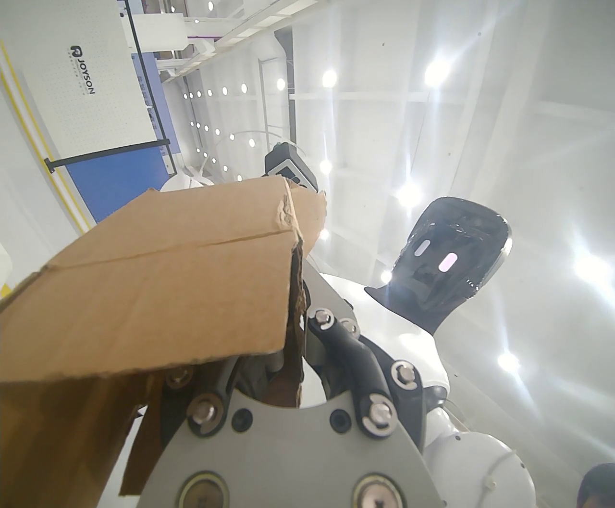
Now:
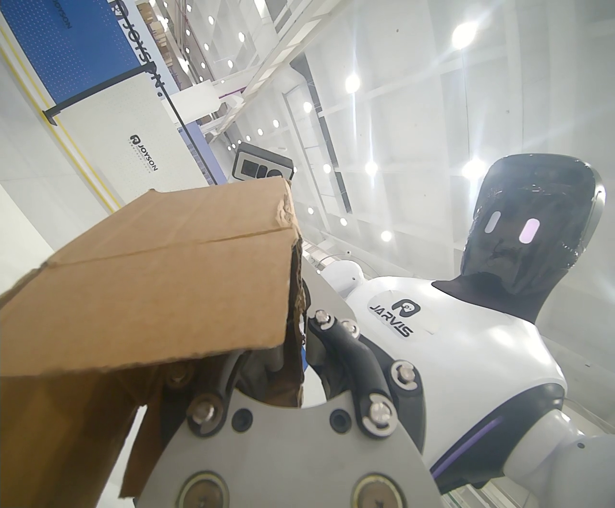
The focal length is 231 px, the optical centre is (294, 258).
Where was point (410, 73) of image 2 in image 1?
[382, 90]
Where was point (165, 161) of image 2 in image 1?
[106, 87]
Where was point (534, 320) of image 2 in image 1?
[433, 333]
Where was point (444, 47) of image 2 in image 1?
[417, 77]
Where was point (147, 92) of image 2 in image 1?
[108, 7]
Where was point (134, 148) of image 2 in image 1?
[72, 61]
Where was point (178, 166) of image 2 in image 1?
[120, 98]
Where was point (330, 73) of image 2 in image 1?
[311, 59]
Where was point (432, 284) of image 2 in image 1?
[364, 288]
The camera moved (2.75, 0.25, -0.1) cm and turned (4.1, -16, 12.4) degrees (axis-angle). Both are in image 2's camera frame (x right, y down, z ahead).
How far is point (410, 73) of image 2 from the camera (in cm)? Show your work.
Same point in image 1: (382, 90)
Lens distortion: too large to triangulate
Depth ~ 343.9 cm
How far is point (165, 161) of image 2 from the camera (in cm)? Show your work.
Same point in image 1: (106, 87)
Lens distortion: too large to triangulate
Depth ~ 254.2 cm
